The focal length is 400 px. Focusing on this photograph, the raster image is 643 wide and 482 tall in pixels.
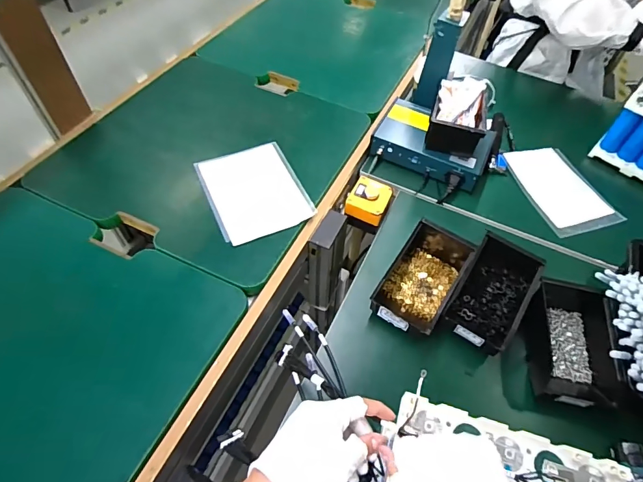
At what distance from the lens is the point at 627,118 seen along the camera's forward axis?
79.5 cm

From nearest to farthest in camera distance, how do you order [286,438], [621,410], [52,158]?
[286,438] < [621,410] < [52,158]

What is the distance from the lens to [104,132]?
0.789 metres

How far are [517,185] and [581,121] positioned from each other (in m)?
0.285

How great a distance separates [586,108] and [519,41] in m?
0.264

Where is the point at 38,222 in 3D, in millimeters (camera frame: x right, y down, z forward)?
(-424, -28, 625)

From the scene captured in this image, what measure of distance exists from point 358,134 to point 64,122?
1.796ft

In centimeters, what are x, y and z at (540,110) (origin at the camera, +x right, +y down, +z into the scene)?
(53.4, -31.7, 94.4)

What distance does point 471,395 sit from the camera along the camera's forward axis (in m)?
0.571

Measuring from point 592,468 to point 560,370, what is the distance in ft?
0.704

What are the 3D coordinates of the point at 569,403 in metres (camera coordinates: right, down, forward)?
(0.344, 0.225, 0.535)

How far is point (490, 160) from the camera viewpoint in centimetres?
82.3

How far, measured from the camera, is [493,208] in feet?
2.654

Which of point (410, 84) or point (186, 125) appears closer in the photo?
point (186, 125)

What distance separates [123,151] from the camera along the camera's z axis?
756 mm

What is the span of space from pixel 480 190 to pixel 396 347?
1.252 ft

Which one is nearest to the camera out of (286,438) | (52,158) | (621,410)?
(286,438)

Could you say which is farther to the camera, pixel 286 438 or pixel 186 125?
pixel 186 125

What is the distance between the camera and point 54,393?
63.5cm

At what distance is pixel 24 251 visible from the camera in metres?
0.619

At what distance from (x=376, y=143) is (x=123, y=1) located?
2.298 m

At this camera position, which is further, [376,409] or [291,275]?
[291,275]

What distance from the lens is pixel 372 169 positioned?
2.666 ft
